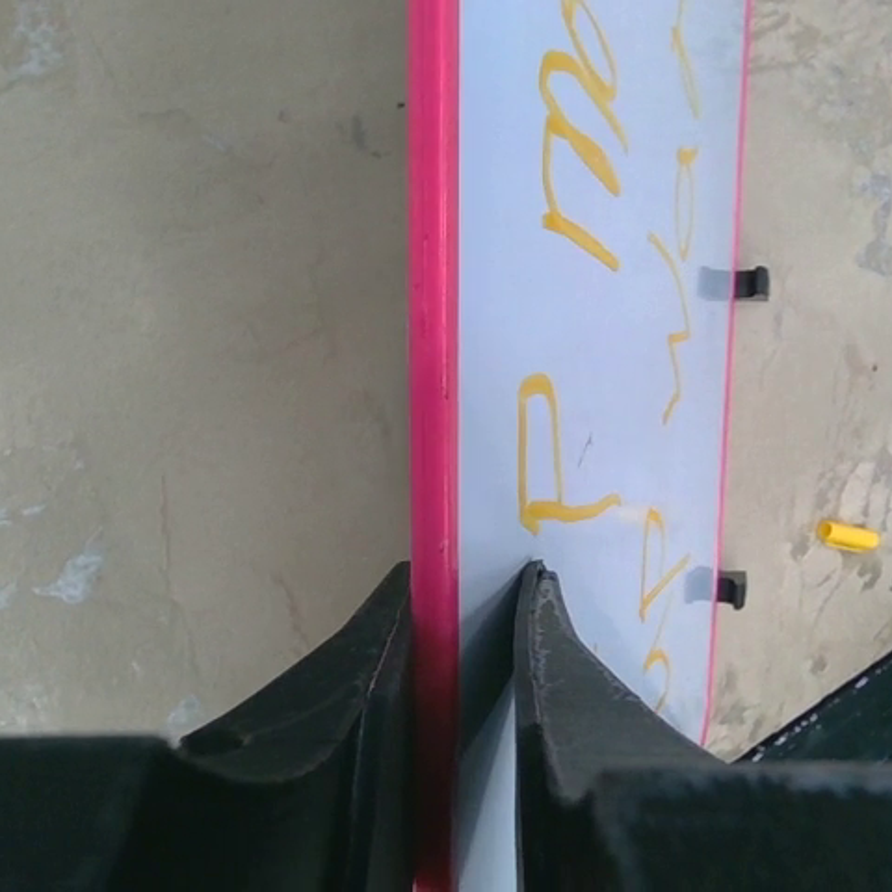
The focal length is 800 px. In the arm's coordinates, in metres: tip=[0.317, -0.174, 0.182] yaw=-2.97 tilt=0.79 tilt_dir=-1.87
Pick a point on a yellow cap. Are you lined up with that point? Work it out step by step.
Yellow cap: pixel (844, 537)
Going straight down, the gripper lands at: (293, 447)
Gap right in the picture ~ 0.312 m
Gap up in the picture ~ -0.070 m
Picture right, in the arm's axes = (cos(yaw), sin(yaw)) = (cos(-2.97), sin(-2.97)) = (-0.985, -0.171)
Picture up, in the arm's axes = (-sin(yaw), cos(yaw)) = (0.171, -0.985)
Move = gap right * picture right + gap up * picture up = 0.312 * (-0.985, -0.171) + (-0.070) * (0.171, -0.985) = (-0.319, 0.016) m
Goal = tip + move = (0.317, -0.174) + (-0.319, 0.016) = (-0.002, -0.158) m
Distance to move = sqrt((-0.319)**2 + 0.016**2) = 0.319 m
Lined up (within 0.02 m)? 0.319 >= 0.02, so no
